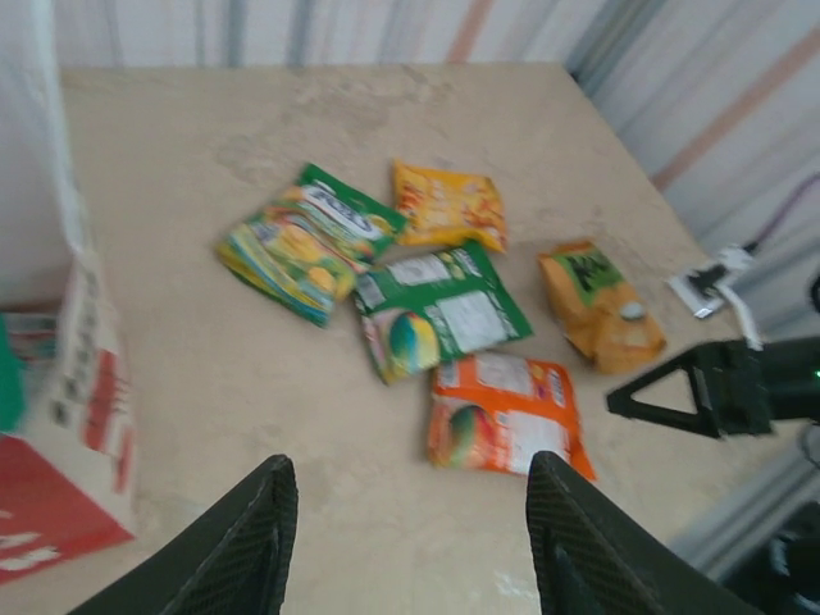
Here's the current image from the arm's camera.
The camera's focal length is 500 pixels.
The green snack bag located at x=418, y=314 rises 3.5 cm from the tabletop.
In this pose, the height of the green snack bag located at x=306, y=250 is 3.4 cm.
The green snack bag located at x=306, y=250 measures 11.7 cm across.
